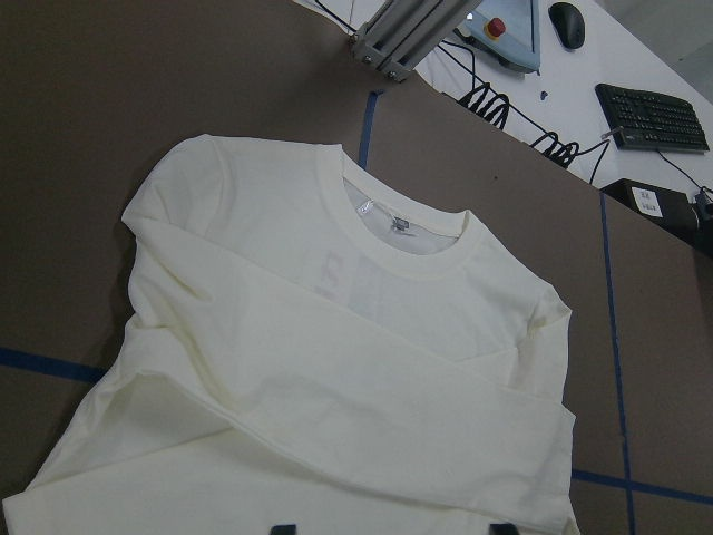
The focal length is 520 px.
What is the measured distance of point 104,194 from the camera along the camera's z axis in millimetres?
369

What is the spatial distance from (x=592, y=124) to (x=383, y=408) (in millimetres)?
843

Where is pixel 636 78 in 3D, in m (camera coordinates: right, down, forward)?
(0.664, -0.456, 1.227)

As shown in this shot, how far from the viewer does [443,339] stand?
1.662ft

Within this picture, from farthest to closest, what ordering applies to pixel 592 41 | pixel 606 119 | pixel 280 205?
1. pixel 592 41
2. pixel 606 119
3. pixel 280 205

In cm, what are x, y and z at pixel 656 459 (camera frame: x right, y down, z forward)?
(37.0, 23.4, 63.8)

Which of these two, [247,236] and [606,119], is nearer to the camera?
[247,236]

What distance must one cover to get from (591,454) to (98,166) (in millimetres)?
562

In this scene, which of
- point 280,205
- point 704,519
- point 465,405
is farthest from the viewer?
point 704,519

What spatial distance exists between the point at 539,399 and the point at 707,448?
34.8 centimetres

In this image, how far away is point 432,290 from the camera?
0.52m

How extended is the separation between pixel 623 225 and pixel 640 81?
0.67m

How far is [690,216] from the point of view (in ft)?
3.31

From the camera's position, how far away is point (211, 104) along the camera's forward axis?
1.447 feet

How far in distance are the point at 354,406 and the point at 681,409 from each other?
529 mm

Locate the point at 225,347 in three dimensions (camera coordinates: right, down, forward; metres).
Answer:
(-0.096, 0.056, 0.380)

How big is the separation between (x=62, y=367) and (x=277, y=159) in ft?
0.78

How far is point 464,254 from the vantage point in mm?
560

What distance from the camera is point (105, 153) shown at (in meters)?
0.38

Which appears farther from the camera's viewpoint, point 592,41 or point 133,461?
point 592,41

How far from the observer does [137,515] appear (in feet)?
1.04

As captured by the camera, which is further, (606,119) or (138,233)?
(606,119)

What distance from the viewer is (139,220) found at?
37.4cm
